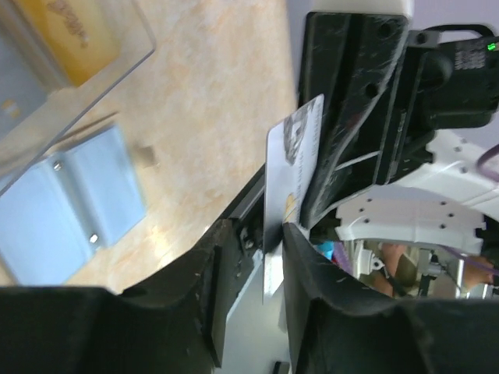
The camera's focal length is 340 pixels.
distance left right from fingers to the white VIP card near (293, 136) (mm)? The side offset from the fingertips to the white VIP card near (293, 136) works out to 16 millimeters to the right.
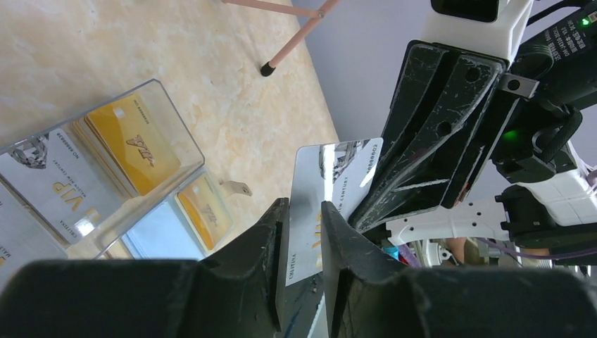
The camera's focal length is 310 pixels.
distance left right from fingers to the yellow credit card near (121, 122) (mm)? The side offset from the fingertips to the yellow credit card near (121, 122) works out to 165 millimeters to the left.
